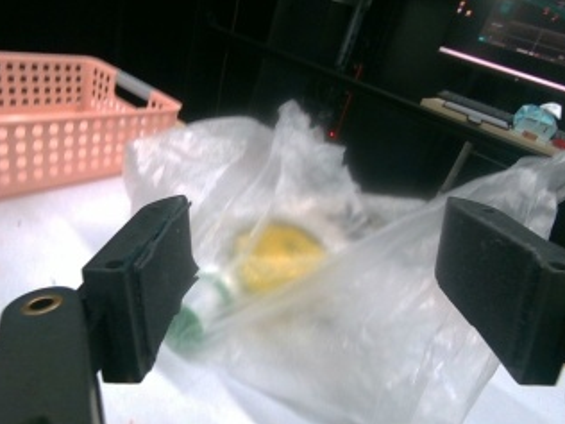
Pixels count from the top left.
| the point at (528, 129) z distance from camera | 115.2 centimetres |
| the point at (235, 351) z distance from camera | 28.1 centimetres |
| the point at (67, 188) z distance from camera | 41.7 centimetres |
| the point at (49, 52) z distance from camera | 127.1 centimetres |
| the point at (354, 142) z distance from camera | 207.2 centimetres |
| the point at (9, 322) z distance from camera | 6.0 centimetres |
